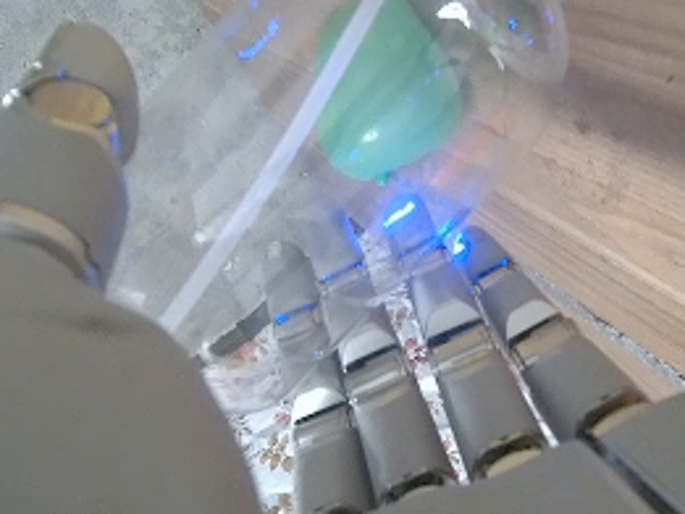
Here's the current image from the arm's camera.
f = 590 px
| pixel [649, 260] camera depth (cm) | 24.6 |
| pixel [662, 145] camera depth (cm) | 19.3 |
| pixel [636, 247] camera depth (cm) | 24.9 |
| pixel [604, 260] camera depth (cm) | 28.2 |
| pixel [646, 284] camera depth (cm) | 26.2 |
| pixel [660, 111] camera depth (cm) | 18.4 |
